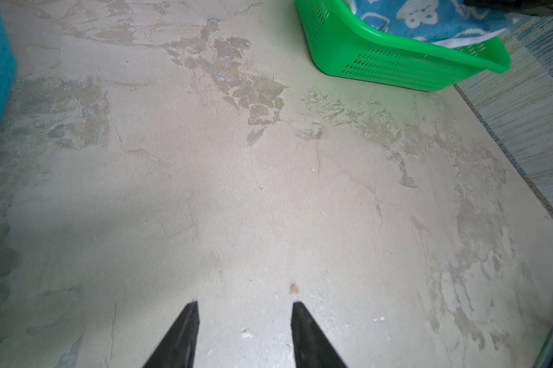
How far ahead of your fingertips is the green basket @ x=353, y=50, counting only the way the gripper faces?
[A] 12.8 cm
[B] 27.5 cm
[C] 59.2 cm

[B] 27.5 cm

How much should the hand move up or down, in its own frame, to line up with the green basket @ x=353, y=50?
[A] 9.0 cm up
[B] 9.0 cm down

[A] 9.0 cm up

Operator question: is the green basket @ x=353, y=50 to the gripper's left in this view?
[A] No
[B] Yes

[A] No

